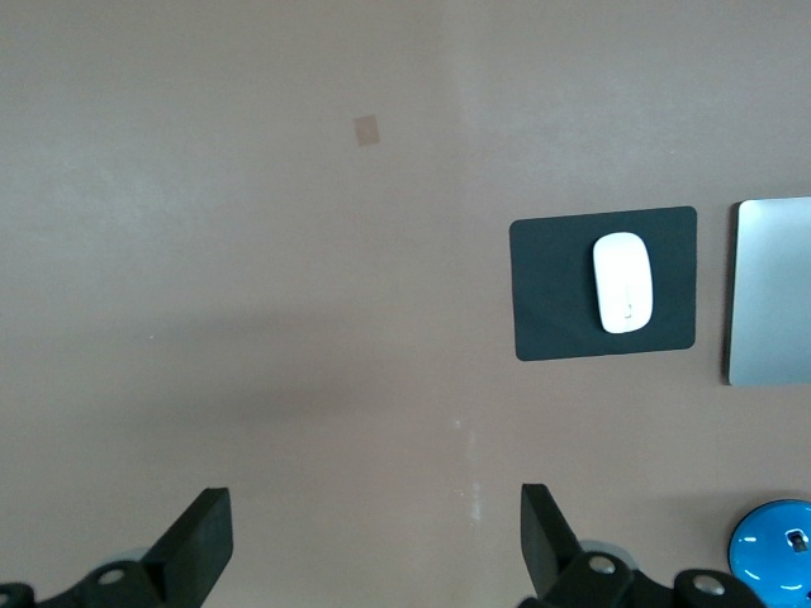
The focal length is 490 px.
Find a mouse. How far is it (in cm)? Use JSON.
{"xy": [624, 278], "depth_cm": 52.9}
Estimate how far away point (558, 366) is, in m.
0.568
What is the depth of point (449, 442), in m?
0.588
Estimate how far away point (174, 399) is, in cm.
58.7
